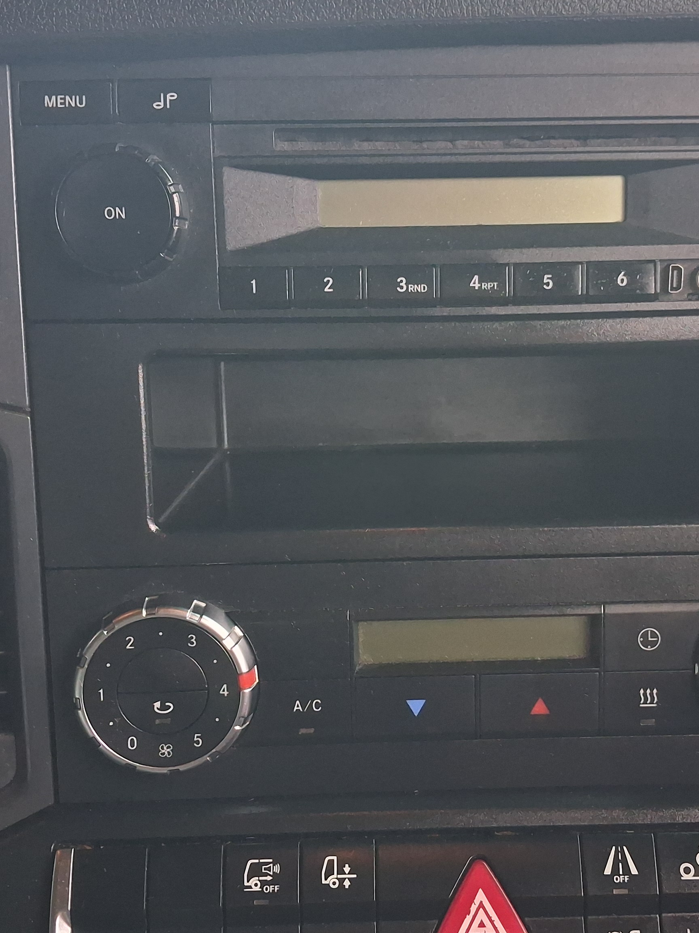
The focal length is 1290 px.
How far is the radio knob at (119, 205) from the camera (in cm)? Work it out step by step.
Edge pixels: (119, 147), (120, 280)
Actual span ~ 3.5 cm
Span in the image = sqrt((120 - 119)**2 + (280 - 147)**2) = 133 px
Distance from the camera = focal length * actual span / span in the image = 1290 * 3.5 / 133 = 33.9 cm
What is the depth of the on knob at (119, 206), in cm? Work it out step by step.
Edge pixels: (119, 147), (119, 279)
Actual span ~ 3.4 cm
Span in the image = 279 - 147 = 132 px
Distance from the camera = focal length * actual span / span in the image = 1290 * 3.4 / 132 = 33.2 cm
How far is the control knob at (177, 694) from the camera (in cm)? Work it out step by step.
Edge pixels: (74, 684), (258, 683)
Actual span ~ 5.1 cm
Span in the image = sqrt((258 - 74)**2 + (684 - 683)**2) = 184 px
Distance from the camera = focal length * actual span / span in the image = 1290 * 5.1 / 184 = 35.8 cm
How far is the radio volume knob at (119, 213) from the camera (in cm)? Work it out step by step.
Edge pixels: (121, 146), (121, 280)
Actual span ~ 3.5 cm
Span in the image = 280 - 146 = 134 px
Distance from the camera = focal length * actual span / span in the image = 1290 * 3.5 / 134 = 33.7 cm
